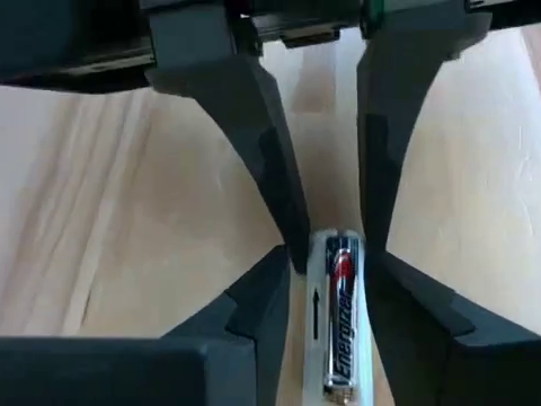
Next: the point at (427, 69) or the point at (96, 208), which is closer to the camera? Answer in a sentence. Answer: The point at (427, 69) is closer to the camera.
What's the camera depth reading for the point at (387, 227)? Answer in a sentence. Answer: I'd estimate 11.9 centimeters.
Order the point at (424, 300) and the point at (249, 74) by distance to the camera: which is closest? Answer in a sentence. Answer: It looks like the point at (424, 300) is nearer.
